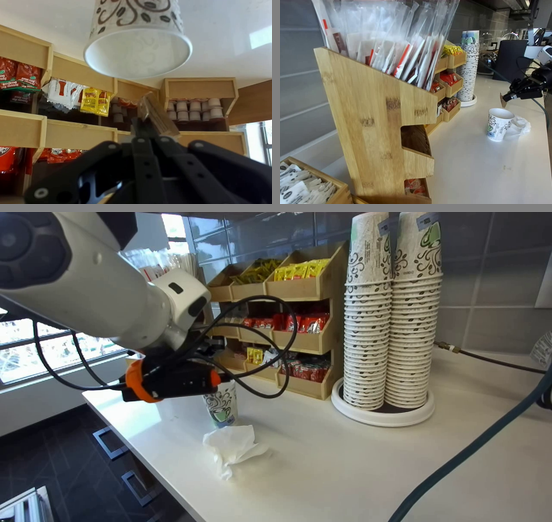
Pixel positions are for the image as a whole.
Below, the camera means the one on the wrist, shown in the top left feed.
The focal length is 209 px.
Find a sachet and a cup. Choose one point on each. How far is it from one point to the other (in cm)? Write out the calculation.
Sachet: pixel (162, 118), depth ≈ 15.8 cm
Cup: pixel (135, 17), depth ≈ 14.4 cm
Difference in the image plane ≈ 7.5 cm
Depth difference = 15.8 − 14.4 = 1.4 cm
Distance = √(difference in the image plane² + depth difference²) = √(7.5² + 1.4²) = 7.6 cm
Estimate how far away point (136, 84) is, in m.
0.547
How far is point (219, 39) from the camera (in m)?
0.345
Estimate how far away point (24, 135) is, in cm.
31.3
